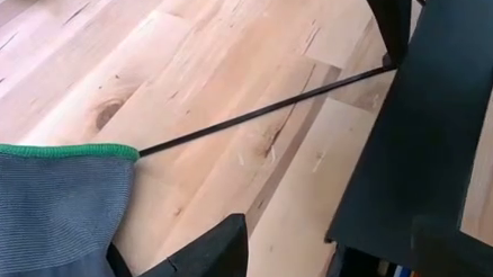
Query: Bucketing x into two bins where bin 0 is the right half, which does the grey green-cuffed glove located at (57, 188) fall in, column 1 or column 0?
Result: Column 1.
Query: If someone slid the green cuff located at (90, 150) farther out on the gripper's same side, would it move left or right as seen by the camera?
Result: Left.
